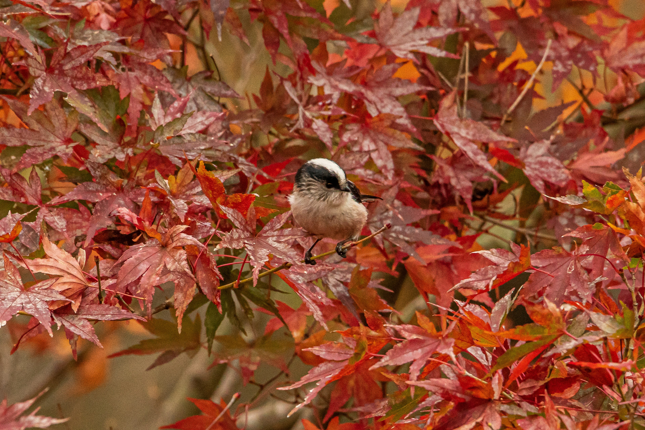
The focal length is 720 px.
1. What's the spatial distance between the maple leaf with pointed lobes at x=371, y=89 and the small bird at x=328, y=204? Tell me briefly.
About 0.111 m apart.
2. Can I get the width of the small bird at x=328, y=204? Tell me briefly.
0.046 m, roughly.
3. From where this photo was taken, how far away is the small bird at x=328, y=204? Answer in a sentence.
Its depth is about 0.388 m.
